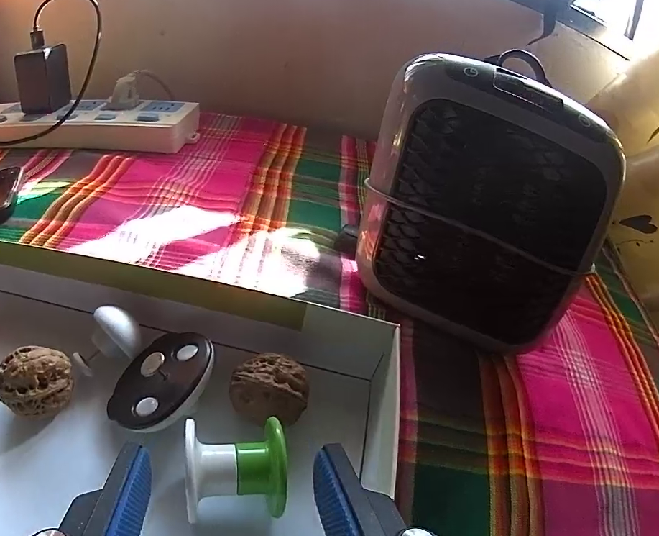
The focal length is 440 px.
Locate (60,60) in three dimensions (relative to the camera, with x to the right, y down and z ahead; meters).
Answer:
(-0.238, -0.213, 0.336)

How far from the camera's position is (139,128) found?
33.1 cm

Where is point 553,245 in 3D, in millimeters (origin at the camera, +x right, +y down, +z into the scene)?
(101, -14, 180)

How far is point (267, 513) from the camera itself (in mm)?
134

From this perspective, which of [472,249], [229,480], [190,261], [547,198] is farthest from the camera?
[190,261]

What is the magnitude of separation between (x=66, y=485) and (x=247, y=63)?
17.27 inches

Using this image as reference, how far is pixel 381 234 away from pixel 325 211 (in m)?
0.11

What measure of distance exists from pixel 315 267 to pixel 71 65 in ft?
1.44

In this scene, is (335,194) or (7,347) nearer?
(7,347)

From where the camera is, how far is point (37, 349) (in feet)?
0.45

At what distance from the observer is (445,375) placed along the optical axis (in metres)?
0.21

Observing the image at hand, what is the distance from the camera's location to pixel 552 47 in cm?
37.7

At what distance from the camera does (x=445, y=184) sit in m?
0.19

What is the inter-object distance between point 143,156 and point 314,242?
0.574ft

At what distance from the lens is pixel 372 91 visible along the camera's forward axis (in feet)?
1.46

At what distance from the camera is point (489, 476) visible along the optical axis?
0.17 m

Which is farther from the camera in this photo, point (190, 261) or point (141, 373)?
point (190, 261)

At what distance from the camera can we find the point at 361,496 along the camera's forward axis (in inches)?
3.49

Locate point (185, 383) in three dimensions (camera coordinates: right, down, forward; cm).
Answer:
(-4.9, 3.9, 14.2)

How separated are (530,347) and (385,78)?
327 millimetres

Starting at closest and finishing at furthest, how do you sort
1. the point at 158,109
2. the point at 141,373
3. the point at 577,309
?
the point at 141,373 < the point at 577,309 < the point at 158,109

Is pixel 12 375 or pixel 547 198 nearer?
pixel 12 375

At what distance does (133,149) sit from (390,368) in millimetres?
292
